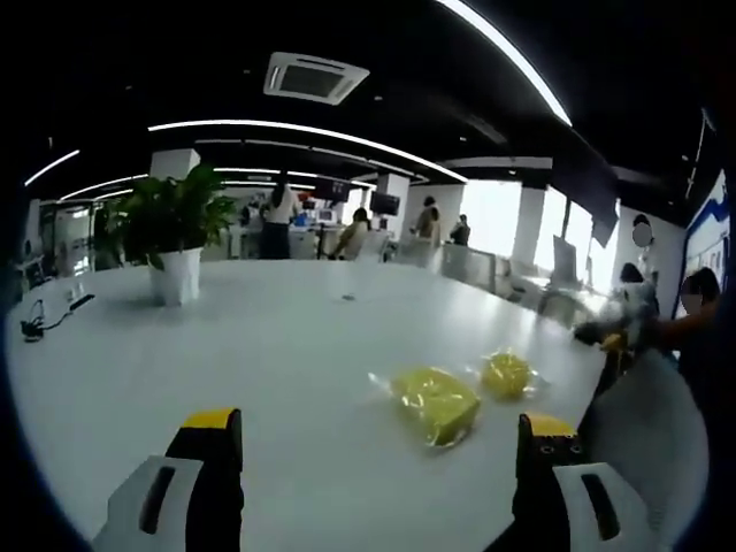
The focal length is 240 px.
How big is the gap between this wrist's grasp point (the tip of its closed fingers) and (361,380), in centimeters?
21.1

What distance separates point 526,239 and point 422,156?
2601 millimetres

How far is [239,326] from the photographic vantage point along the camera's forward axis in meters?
0.39

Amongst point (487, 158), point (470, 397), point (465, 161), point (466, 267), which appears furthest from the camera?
point (465, 161)

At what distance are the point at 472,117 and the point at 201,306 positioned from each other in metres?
3.55

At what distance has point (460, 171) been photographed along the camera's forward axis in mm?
4660

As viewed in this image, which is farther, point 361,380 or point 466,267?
point 466,267

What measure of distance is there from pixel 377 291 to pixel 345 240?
2120 millimetres

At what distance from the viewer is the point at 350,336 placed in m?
0.45

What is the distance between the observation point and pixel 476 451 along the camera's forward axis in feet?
0.70

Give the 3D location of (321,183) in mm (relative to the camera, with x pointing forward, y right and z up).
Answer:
(3033, -818, 1573)

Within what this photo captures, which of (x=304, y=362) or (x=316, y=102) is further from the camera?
(x=316, y=102)

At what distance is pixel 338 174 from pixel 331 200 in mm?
3245

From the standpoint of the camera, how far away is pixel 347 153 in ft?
15.05

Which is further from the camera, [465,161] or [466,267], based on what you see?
[465,161]

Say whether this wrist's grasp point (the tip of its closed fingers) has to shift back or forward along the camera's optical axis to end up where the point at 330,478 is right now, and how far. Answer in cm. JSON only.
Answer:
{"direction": "forward", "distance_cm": 4.2}

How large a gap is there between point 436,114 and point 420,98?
452 millimetres

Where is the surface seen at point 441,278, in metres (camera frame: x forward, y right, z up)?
(1.164, 0.294, 0.091)

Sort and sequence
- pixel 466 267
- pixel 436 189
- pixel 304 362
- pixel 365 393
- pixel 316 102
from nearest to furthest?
pixel 365 393, pixel 304 362, pixel 466 267, pixel 316 102, pixel 436 189

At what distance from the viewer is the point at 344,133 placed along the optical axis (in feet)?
10.86

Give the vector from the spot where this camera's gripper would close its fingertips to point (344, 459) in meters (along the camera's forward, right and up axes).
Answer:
(0.067, -0.032, -0.102)

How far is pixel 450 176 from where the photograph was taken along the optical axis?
4.94 meters

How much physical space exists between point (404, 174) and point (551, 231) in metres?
3.79

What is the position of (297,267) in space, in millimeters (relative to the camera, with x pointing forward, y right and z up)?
(914, -328, 118)

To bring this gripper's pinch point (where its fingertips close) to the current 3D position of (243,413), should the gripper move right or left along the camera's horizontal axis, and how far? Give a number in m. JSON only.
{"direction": "left", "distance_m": 0.147}

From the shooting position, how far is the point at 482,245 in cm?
461.3

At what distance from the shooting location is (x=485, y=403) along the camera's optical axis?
0.985ft
